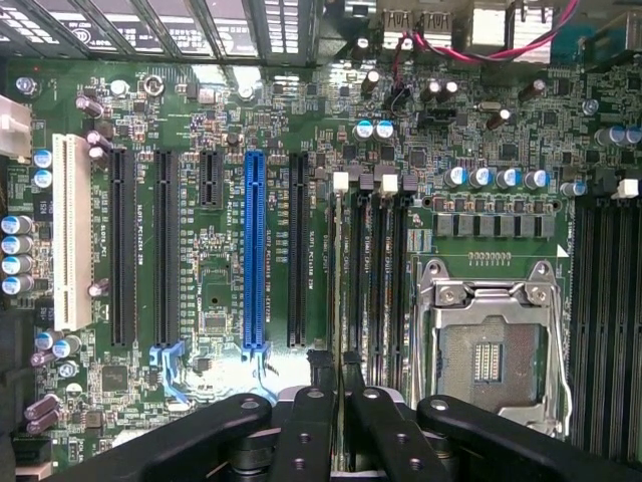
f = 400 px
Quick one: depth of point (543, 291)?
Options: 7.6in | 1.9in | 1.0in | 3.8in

7.6in

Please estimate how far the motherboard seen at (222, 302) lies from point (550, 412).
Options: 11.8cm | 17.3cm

17.3cm

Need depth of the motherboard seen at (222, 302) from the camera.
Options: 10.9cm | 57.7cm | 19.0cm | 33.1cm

19.0cm

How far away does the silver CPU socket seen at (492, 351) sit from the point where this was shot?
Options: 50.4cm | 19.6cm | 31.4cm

19.6cm

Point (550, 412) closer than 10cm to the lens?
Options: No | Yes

No

